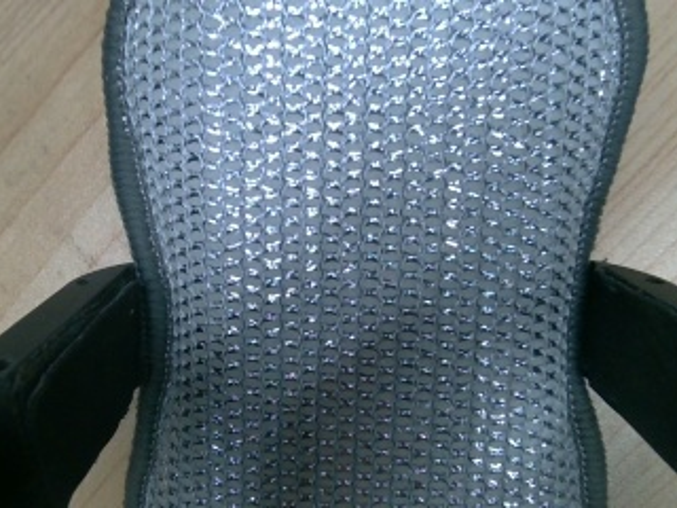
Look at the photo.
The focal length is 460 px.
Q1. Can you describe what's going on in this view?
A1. A silvery, sparkly fabric item with a dark edging and a narrowed middle fills most of the view. Dark gripper fingers sit on either side of it, and a light wood-look surface shows behind.

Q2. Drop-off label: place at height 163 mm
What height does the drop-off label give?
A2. The drop-off label gives a height of 163 mm.

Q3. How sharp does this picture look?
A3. Slightly soft and grainy

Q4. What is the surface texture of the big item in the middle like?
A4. It has a shiny, knitted mesh texture with rows of small loops.

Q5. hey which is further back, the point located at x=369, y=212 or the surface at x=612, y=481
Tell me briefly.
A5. It's the surface at x=612, y=481.

